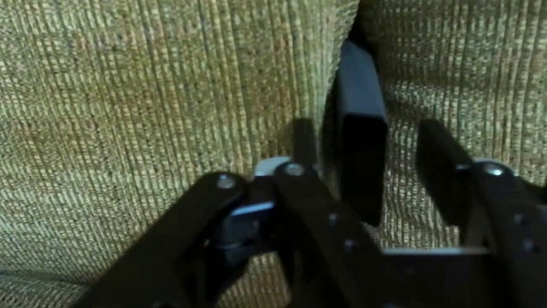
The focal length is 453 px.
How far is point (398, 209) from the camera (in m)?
0.22
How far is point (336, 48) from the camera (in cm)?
17.7
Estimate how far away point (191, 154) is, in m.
0.18
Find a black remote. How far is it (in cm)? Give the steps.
Pixel: (362, 124)
Endpoints: (336, 132), (388, 133)
Size in the image = sqrt((388 - 336)**2 + (133 - 132)**2) = 52 px
Physical size ~ 1.8 cm
Depth = focal length * physical size / size in the image = 453 * 1.8 / 52 = 15.7 cm
